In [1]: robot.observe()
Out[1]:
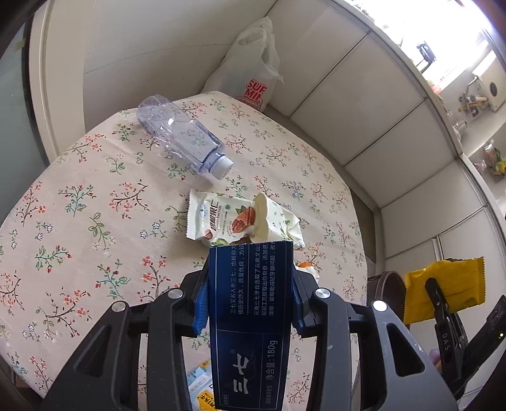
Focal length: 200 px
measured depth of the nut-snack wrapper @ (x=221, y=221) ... 24.9 centimeters
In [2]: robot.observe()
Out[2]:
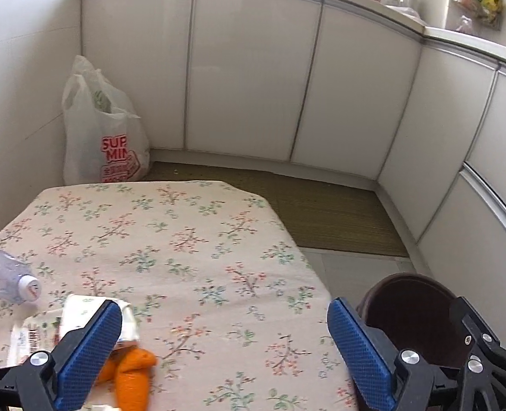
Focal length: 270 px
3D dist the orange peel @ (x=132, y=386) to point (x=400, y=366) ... 23.4 centimeters
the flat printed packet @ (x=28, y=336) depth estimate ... 19.4 centimeters
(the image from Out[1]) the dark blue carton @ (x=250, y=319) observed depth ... 8.2 centimeters
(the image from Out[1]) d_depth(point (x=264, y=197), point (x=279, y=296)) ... 18.0 centimeters
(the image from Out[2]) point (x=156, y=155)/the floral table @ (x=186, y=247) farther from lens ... Point (x=156, y=155)
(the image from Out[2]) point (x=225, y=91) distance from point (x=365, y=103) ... 50.6 centimeters
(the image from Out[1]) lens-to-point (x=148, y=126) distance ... 24.9 centimeters
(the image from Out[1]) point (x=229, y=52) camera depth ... 59.5 centimeters
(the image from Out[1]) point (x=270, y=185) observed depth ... 34.0 centimeters
